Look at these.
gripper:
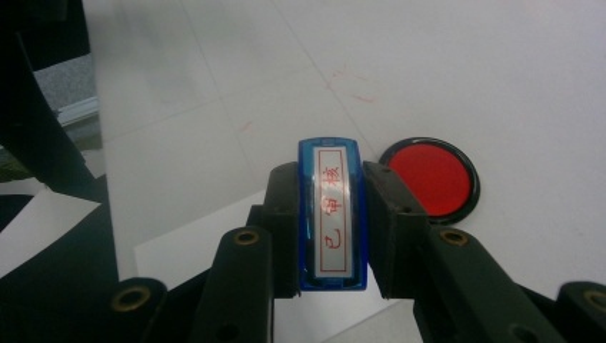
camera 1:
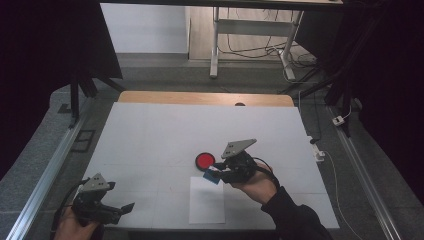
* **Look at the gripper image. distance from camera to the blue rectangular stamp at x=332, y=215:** 8.7 centimeters.
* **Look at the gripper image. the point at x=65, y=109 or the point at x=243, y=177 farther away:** The point at x=65, y=109.
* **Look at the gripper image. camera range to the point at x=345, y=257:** 8.3 centimeters.
